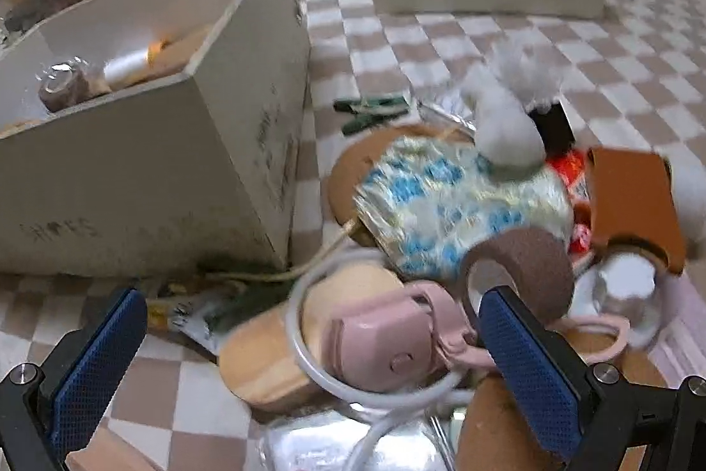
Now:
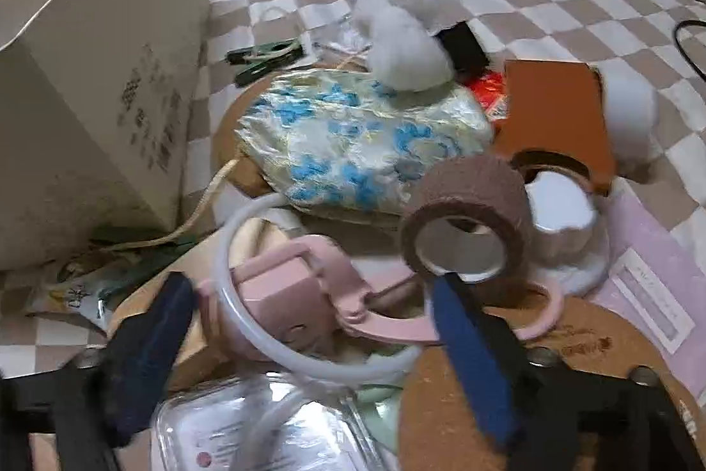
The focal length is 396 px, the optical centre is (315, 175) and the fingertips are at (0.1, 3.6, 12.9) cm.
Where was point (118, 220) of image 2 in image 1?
[236, 252]
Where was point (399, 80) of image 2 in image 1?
[499, 156]
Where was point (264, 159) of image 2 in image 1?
[378, 230]
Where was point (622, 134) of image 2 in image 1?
[685, 220]
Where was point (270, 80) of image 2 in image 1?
[382, 143]
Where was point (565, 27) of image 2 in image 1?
[638, 108]
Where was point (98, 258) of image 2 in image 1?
[208, 283]
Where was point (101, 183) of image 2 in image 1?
[234, 218]
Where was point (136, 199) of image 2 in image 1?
[261, 236]
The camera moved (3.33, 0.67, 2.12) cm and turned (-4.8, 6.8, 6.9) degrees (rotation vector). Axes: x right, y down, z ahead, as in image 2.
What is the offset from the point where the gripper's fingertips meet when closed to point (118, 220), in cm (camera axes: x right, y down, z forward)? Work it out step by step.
Same point in image 1: (236, 252)
Lens distortion: too large to triangulate
Depth ~ 16.3 cm
Right of the camera ~ -8.9 cm
Down from the camera ~ 2.1 cm
From the fingertips = (right, down, depth) - fingertips = (-8.9, 2.1, 16.3) - (0.1, 3.6, 12.9) = (-9.0, -1.5, 3.4) cm
Is that point where the fingertips would close? no
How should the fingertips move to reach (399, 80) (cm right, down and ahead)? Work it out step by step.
Same point in image 1: (499, 156)
Lens distortion: too large to triangulate
Depth ~ 17.4 cm
Right of the camera ~ 3.8 cm
Down from the camera ~ -4.3 cm
From the fingertips = (right, down, depth) - fingertips = (3.8, -4.3, 17.4) - (0.1, 3.6, 12.9) = (3.7, -7.9, 4.5) cm
Is that point where the fingertips would close? no
